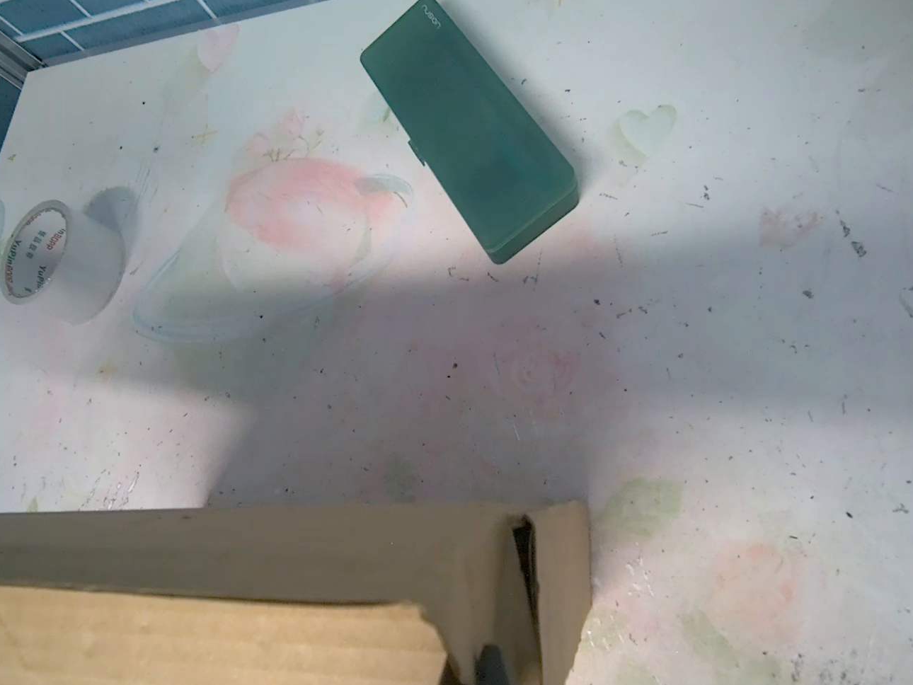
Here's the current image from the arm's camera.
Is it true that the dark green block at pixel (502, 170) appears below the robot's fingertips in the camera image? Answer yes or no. no
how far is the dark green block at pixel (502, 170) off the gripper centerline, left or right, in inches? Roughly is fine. 1 inch right
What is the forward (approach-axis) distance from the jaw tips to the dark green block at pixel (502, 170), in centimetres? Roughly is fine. ~27 centimetres
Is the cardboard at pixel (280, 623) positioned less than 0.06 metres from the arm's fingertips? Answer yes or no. yes
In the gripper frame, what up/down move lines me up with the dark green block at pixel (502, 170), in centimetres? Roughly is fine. 7 centimetres up
